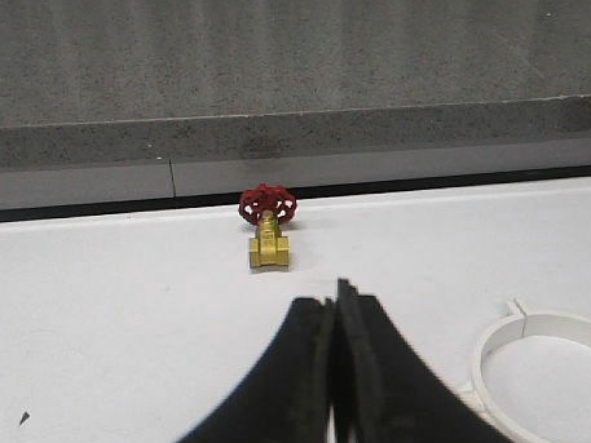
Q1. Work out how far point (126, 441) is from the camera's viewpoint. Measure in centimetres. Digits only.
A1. 41

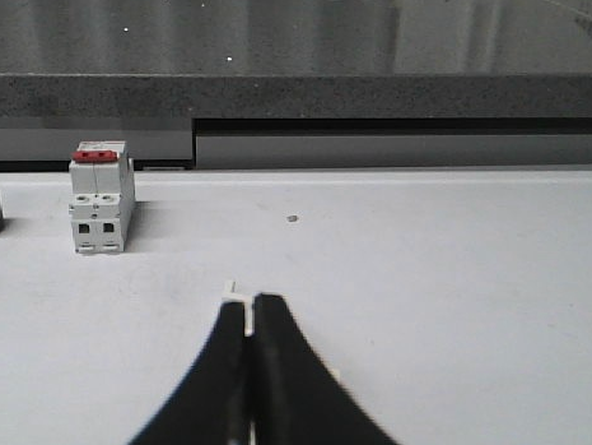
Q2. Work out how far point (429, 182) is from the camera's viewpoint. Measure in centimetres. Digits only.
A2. 58

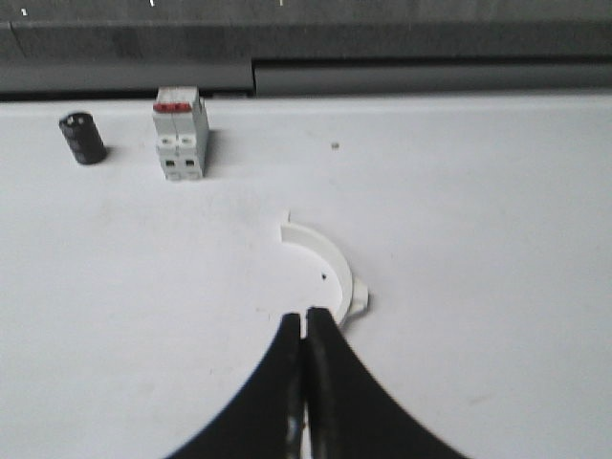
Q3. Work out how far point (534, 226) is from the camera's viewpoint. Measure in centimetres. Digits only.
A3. 41

